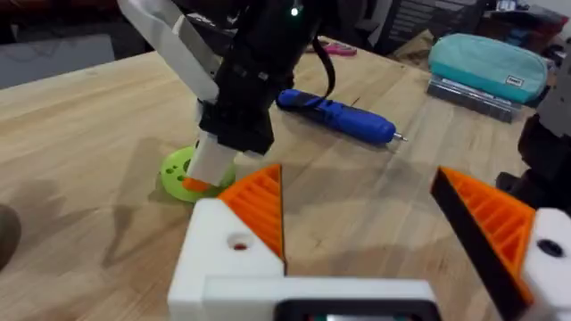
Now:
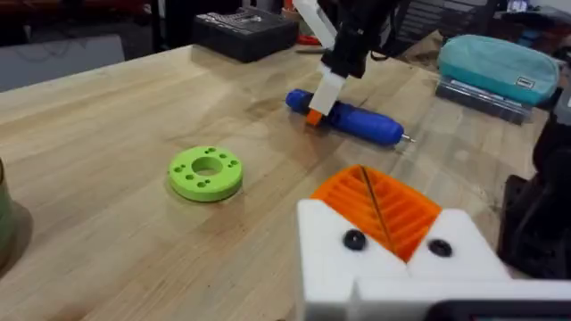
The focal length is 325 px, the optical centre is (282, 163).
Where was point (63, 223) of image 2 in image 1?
[52, 226]
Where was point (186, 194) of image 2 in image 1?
[177, 195]
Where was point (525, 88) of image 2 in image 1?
[515, 87]
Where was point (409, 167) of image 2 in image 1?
[401, 165]
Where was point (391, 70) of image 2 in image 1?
[382, 69]
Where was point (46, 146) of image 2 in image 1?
[34, 148]
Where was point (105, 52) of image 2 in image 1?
[95, 51]
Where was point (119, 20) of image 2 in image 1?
[109, 19]
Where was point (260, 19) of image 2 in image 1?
hidden
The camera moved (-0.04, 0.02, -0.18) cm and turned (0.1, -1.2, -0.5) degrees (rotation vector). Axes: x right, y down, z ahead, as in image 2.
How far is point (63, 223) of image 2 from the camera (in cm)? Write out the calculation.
In image 1: (52, 226)
Lens distortion: small
With the camera's turn undone = (52, 226) rotated by (-0.1, 1.2, 0.5) degrees = (61, 224)
Disparity in x = 61 − 63 = -2 px, too small to triangulate
Estimated depth ≈ 32.8 cm
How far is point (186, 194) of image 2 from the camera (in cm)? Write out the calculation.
In image 1: (177, 195)
Lens distortion: small
With the camera's turn undone = (177, 195) rotated by (-0.1, 1.2, 0.5) degrees = (184, 194)
Disparity in x = 184 − 186 = -2 px, too small to triangulate
Estimated depth ≈ 37.3 cm
